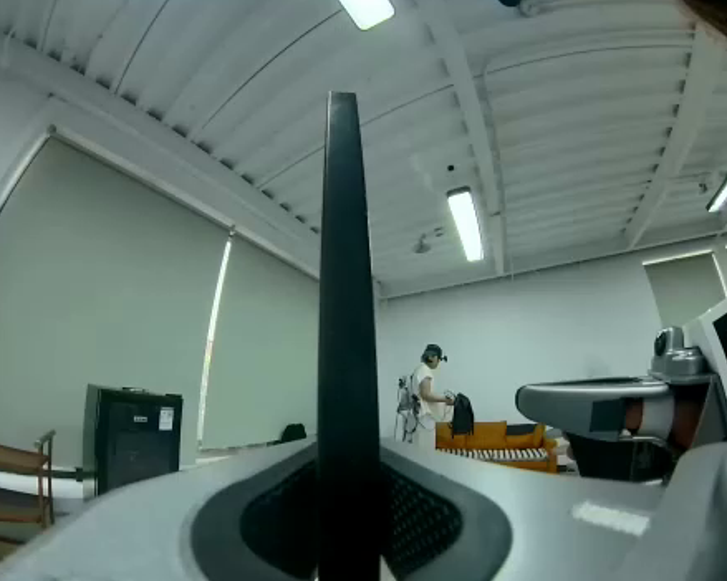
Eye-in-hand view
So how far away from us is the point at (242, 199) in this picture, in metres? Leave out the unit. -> 2.054
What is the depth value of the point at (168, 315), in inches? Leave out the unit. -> 59.3
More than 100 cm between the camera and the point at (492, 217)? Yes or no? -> Yes
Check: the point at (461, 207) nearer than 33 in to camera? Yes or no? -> No
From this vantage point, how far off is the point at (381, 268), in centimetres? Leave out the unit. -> 372.7
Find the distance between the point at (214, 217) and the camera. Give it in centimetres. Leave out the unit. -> 201.0
